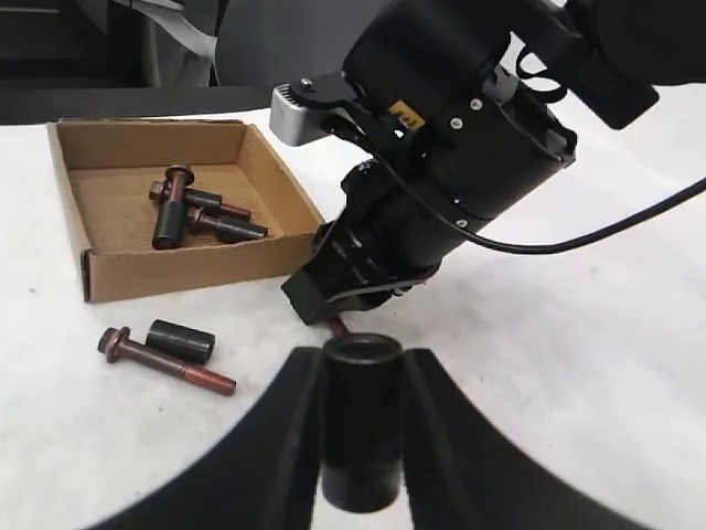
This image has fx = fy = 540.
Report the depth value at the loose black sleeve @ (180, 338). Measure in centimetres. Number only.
30.1
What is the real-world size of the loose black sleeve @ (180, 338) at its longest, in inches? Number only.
1.4
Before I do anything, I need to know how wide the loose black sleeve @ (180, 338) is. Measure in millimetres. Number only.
17
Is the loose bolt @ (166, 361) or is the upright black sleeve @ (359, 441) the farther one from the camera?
loose bolt
